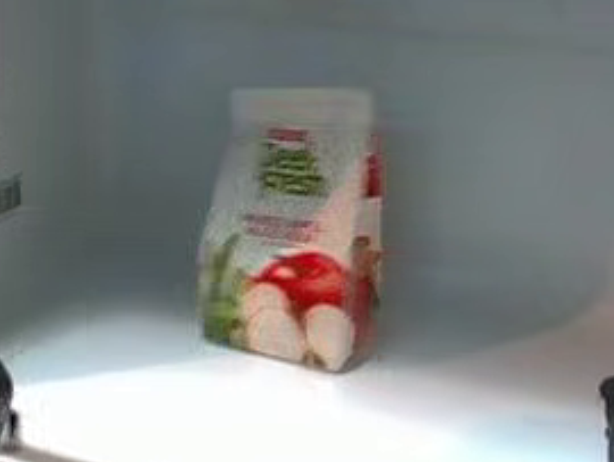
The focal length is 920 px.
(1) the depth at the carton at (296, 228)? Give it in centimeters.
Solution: Estimated at 40 centimeters.
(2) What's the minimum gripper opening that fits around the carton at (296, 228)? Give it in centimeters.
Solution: Best guess: 8 centimeters.
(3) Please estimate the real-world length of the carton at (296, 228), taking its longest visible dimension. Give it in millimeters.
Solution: It measures roughly 120 millimeters.
